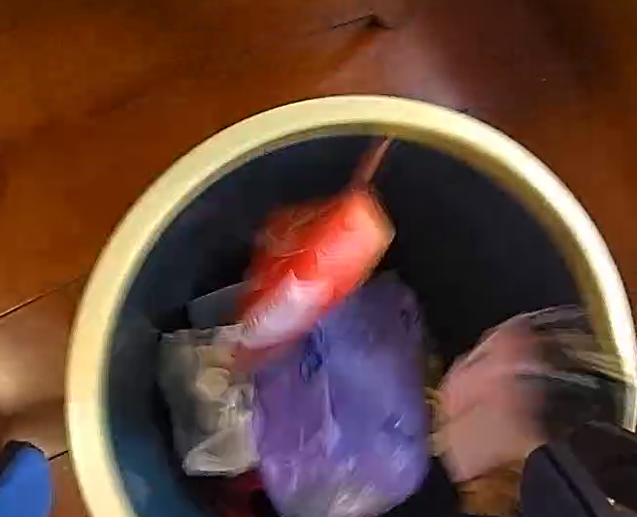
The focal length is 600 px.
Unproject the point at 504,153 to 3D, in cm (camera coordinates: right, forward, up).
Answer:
(8.0, 24.7, 4.5)

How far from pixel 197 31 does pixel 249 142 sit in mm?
318

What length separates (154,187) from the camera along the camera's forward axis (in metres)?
0.213

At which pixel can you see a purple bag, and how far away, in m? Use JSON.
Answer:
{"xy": [350, 394], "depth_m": 0.300}

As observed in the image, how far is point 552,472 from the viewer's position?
100 mm

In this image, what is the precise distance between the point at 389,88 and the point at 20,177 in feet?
1.068

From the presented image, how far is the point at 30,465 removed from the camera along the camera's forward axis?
9.8 cm

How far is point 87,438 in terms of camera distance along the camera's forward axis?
0.195m

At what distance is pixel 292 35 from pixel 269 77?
0.158ft

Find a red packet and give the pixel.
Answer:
(320, 260)

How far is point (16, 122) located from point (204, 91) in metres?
0.161

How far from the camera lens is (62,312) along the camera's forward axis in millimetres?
436

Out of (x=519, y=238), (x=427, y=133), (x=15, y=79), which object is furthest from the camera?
(x=15, y=79)

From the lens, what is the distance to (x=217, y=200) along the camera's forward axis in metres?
0.250

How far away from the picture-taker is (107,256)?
207 mm

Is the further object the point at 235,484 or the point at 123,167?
the point at 123,167

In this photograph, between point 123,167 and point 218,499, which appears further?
point 123,167

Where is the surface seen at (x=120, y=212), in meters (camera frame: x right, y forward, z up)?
(-0.155, 0.455, 0.037)

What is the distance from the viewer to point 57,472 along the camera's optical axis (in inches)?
16.47
